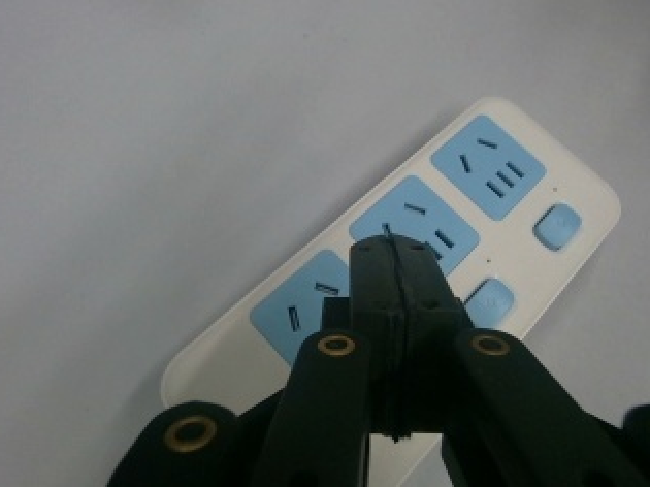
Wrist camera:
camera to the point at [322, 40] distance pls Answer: around 217 mm
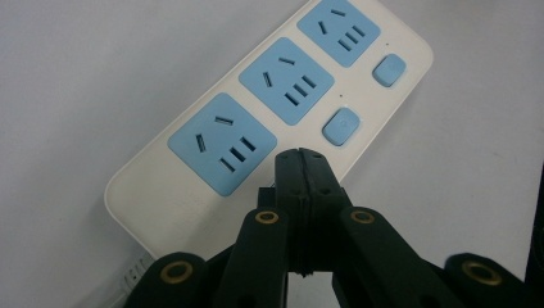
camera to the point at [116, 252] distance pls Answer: around 130 mm
